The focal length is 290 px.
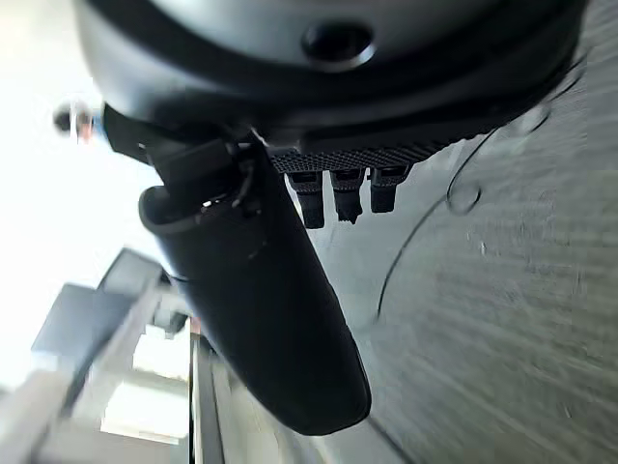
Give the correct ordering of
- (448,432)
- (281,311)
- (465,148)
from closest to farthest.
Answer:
(281,311)
(448,432)
(465,148)

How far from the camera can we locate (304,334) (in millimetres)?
67

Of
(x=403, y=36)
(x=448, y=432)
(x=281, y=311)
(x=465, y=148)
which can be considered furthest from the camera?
(x=465, y=148)

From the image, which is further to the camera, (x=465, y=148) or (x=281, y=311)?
(x=465, y=148)

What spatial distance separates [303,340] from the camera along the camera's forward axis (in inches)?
2.63

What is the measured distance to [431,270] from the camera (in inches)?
35.82

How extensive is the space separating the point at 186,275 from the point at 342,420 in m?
0.059

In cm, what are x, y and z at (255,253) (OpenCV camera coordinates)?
(-1.1, 0.2, 6.1)

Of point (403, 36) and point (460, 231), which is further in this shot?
point (460, 231)

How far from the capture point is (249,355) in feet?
0.230

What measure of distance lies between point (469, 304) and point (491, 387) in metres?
0.196

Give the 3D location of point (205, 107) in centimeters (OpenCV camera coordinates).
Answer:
(-1.8, -2.3, 5.0)

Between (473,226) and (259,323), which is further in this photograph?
(473,226)

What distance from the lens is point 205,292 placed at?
6.4cm

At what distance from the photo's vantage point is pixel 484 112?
50 mm

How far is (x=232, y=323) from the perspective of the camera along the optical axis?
6.6 cm

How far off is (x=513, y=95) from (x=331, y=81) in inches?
1.19

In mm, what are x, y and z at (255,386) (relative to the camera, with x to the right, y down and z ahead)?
(-14, 37, 76)

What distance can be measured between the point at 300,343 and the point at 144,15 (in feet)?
0.214

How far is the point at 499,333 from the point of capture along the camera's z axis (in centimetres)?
66.0

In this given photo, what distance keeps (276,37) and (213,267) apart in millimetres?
42

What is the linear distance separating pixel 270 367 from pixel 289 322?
1.5cm

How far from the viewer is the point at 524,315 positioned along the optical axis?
634 mm
